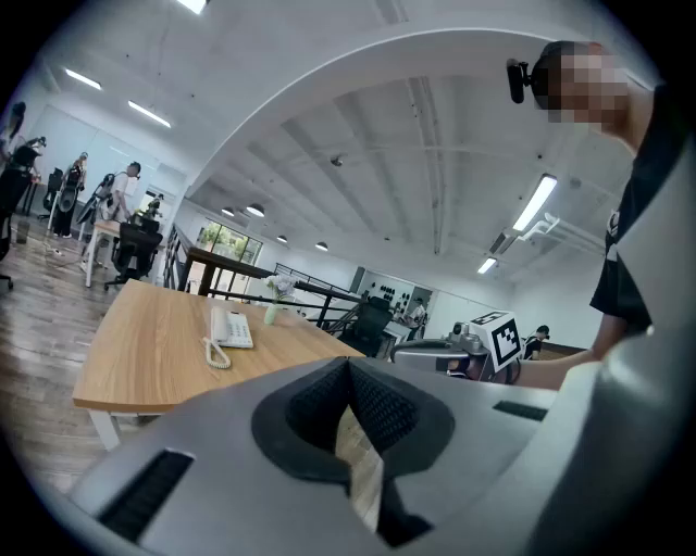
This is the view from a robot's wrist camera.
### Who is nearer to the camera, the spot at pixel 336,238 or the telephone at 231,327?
the telephone at 231,327

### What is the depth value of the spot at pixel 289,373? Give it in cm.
8.0 cm

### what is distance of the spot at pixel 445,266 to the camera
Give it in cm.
503.1 cm

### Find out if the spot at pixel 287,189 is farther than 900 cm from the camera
no

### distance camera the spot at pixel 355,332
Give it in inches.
98.6 in

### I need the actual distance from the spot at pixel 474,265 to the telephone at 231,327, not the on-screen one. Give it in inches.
246.0 in

